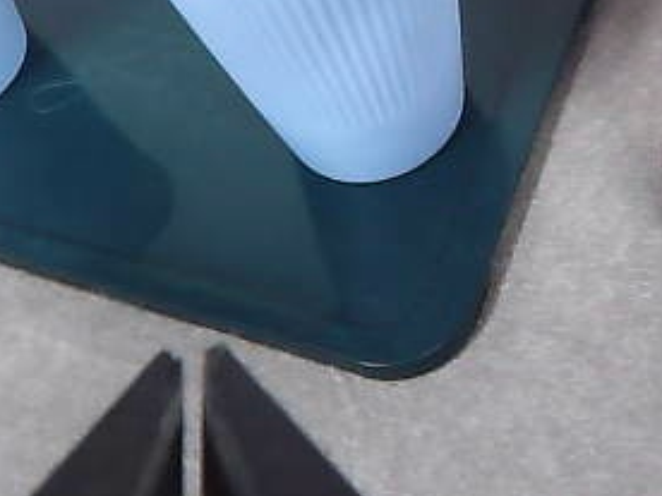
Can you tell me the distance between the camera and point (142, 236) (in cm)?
32.9

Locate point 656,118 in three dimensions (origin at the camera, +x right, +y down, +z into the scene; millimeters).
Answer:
(89, -36, 312)

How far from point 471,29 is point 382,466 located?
0.450 feet

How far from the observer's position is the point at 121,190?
34.0 cm

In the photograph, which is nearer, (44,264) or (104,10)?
(44,264)

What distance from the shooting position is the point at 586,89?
0.32 m

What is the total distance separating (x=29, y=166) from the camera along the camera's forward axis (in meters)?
0.35

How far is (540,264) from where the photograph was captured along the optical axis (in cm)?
29.9

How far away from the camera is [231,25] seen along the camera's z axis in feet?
0.82

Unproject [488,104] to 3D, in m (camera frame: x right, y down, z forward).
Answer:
(0.046, -0.042, 0.321)

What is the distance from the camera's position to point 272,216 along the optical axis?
0.32 metres

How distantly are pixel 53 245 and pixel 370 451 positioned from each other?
0.12 m

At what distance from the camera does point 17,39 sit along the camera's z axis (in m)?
0.38

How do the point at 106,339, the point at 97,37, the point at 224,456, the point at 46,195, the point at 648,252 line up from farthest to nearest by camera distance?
the point at 97,37, the point at 46,195, the point at 106,339, the point at 648,252, the point at 224,456

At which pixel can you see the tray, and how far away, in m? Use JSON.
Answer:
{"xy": [360, 276], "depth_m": 0.304}

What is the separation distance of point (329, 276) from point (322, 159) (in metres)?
0.03

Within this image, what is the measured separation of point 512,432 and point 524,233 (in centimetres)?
5.5

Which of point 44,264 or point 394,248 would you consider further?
point 44,264
